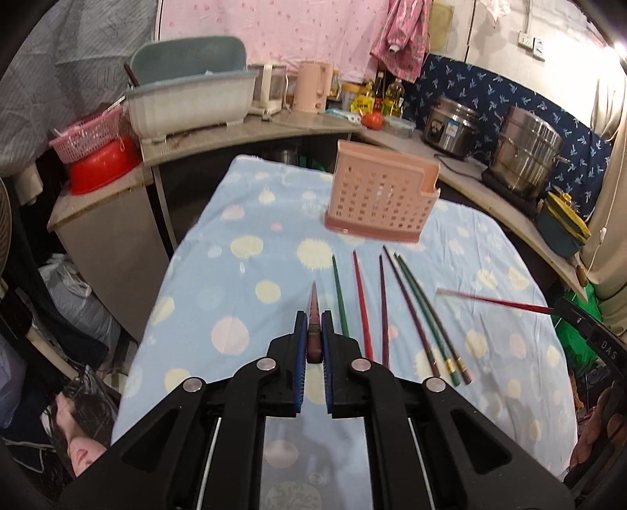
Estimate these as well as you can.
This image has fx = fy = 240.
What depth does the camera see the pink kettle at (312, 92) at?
34in
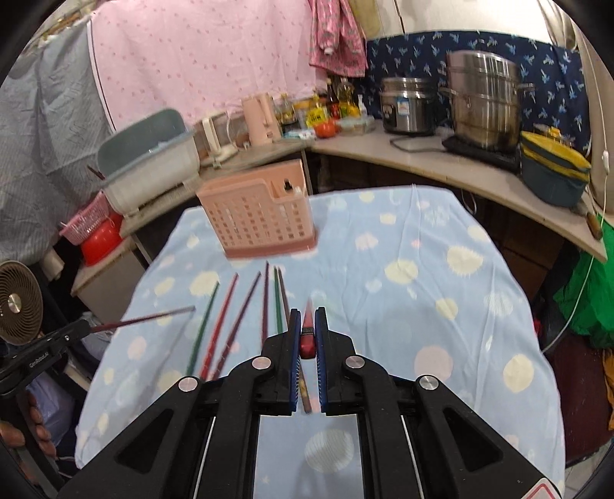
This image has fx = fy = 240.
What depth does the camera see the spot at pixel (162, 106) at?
29in
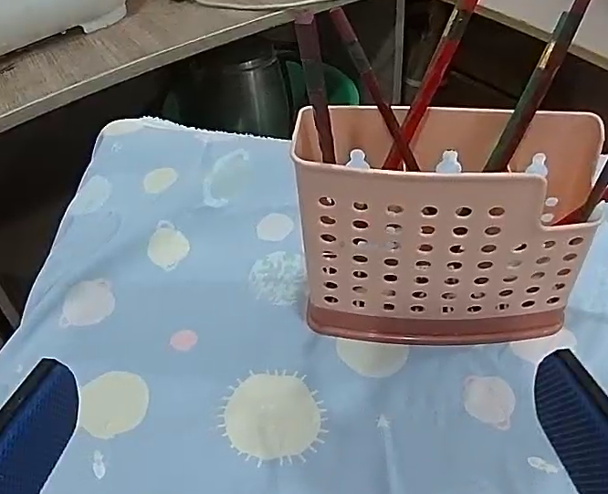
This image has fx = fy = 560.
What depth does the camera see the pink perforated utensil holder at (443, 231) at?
12in
